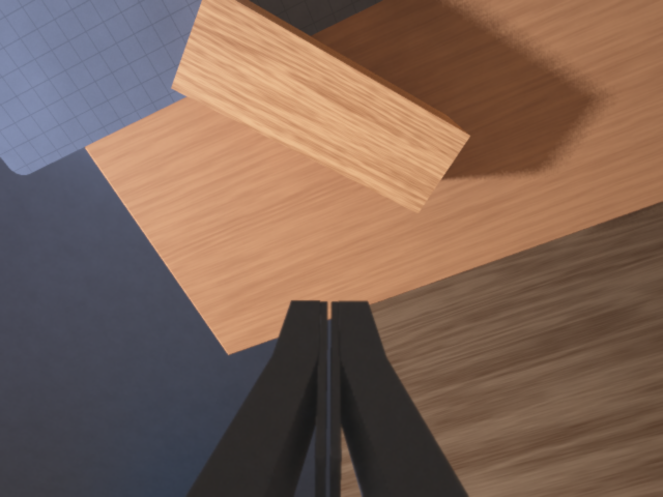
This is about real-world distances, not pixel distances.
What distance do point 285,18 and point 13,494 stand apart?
2.289 metres

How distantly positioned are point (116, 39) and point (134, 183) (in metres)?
0.091

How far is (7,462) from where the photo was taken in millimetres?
1730

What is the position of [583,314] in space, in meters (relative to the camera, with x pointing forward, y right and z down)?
(0.630, 0.351, 0.092)

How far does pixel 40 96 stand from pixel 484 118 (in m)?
0.283

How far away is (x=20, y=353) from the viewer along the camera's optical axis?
1483 mm

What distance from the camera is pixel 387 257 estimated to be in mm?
345

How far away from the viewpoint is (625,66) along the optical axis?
0.284 metres

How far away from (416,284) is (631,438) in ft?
1.045

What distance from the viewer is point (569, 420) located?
1.682 ft

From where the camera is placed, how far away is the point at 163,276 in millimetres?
1358

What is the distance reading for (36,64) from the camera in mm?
275

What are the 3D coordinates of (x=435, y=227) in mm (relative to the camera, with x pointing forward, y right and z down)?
(334, 77, -16)

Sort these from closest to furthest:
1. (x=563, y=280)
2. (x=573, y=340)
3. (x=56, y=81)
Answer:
(x=56, y=81) < (x=573, y=340) < (x=563, y=280)

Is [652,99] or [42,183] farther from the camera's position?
[42,183]

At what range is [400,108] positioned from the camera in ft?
0.789

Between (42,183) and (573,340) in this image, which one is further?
(42,183)
